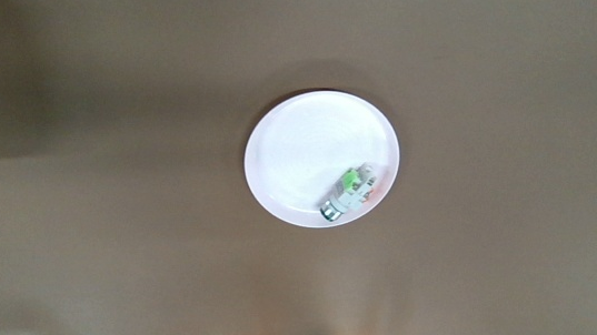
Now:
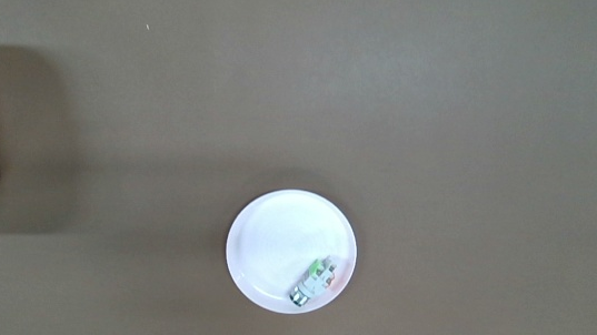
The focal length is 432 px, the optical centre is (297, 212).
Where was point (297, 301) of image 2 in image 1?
[329, 216]
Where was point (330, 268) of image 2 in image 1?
[369, 182]
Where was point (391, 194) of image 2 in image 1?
[445, 87]
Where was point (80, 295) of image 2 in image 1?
[82, 221]
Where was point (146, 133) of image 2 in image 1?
[122, 23]
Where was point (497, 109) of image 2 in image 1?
out of view
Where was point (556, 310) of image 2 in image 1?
out of view
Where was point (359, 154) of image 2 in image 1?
[409, 37]
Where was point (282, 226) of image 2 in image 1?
[310, 133]
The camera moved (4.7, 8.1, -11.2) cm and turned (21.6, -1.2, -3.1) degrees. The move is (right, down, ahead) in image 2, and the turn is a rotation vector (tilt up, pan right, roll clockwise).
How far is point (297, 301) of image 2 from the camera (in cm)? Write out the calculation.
Same point in image 1: (329, 216)
Lens distortion: small
Corrected for the turn = (329, 216) rotated by (-21.6, 1.2, 3.1) degrees = (336, 390)
Shift in y = 390 - 301 = 89 px
Pixels from centre = 390 - 212 = 178 px
Depth = (focal length * move down - pixels from centre * move ahead) / shift = (432 * 8.1 - 178 * (-11.2)) / 89 = (3499.2 - (-1993.6)) / 89 = 5492.8 / 89 = 61.7 cm
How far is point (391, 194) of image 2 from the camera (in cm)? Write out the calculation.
Same point in image 1: (445, 87)
Lens distortion: small
Corrected for the turn = (445, 87) rotated by (-21.6, 1.2, 3.1) degrees = (452, 261)
Shift in y = 261 - 194 = 67 px
Pixels from centre = 261 - 212 = 49 px
Depth = (focal length * move down - pixels from centre * move ahead) / shift = (432 * 8.1 - 49 * (-11.2)) / 67 = (3499.2 - (-548.8)) / 67 = 4048 / 67 = 60.4 cm
